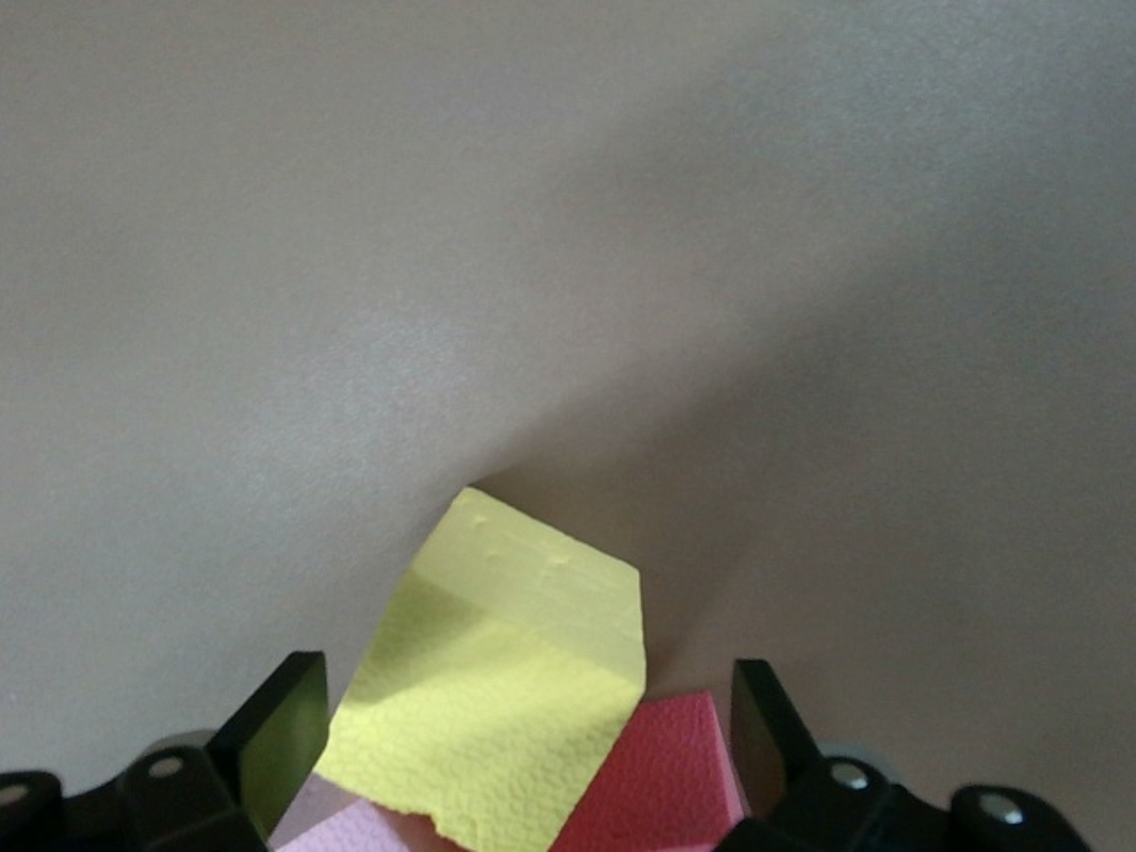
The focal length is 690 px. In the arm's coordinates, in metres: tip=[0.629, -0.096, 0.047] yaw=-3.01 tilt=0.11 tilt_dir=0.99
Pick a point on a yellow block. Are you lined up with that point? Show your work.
Yellow block: at (508, 693)
Where the gripper would land: (530, 693)
Offset right in the image ~ -0.003 m
Offset up in the image ~ 0.006 m
Image right, in the arm's axes = (cos(yaw), sin(yaw)) = (cos(-3.01), sin(-3.01)) = (-0.991, -0.131)
Image up, in the arm's axes = (-sin(yaw), cos(yaw)) = (0.131, -0.991)
Move = offset right * image right + offset up * image up = -0.003 * (-0.991, -0.131) + 0.006 * (0.131, -0.991) = (0.004, -0.006) m
Goal = tip + move = (0.629, -0.096) + (0.004, -0.006) = (0.633, -0.102) m
Distance to move = sqrt(0.004**2 + (-0.006)**2) = 0.007 m
Lined up (within 0.02 m)? 0.007 < 0.02, so yes
